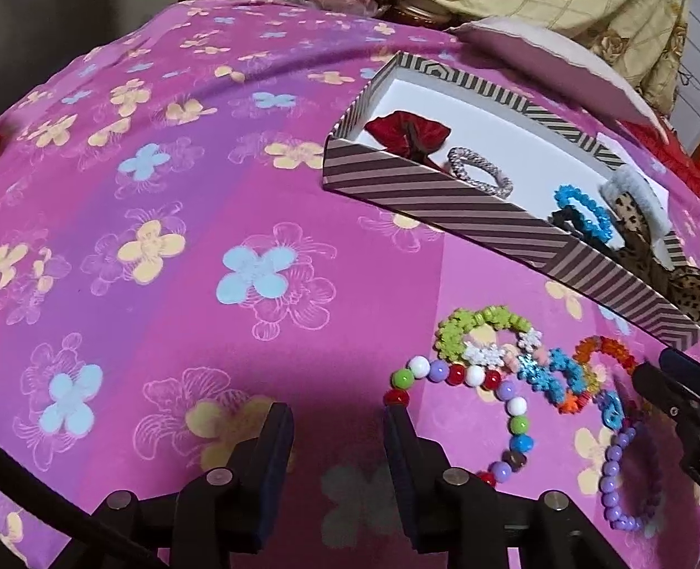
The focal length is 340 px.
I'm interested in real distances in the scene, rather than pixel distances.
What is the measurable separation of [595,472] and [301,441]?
0.157m

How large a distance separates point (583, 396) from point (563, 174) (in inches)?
9.34

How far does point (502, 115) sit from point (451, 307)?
0.902 feet

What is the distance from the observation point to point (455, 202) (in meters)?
0.178

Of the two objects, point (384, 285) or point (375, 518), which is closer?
point (375, 518)

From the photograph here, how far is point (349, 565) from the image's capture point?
0.095 metres

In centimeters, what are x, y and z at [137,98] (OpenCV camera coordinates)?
(-18.9, -17.7, 23.3)

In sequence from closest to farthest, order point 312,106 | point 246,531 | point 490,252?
point 246,531 → point 490,252 → point 312,106

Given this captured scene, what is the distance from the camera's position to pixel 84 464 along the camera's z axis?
95 mm

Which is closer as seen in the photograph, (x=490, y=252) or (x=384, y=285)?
(x=384, y=285)

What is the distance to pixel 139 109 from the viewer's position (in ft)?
0.737

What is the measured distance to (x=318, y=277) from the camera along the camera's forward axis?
165 millimetres

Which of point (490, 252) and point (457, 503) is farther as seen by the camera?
point (490, 252)

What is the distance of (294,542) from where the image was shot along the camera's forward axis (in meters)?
0.098

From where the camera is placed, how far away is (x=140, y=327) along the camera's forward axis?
135 millimetres

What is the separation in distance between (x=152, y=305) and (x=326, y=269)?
3.45 inches

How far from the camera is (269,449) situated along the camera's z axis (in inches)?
3.32

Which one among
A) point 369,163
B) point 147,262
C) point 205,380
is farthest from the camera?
point 369,163

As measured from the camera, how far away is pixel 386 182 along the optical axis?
0.183 meters

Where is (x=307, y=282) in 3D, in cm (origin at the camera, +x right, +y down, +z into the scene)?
(-2.1, -0.1, 16.3)

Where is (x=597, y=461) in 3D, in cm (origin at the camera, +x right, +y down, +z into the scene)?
(13.8, 9.1, 13.1)

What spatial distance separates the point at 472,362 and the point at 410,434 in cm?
6.5

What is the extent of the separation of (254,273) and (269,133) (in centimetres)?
12.8
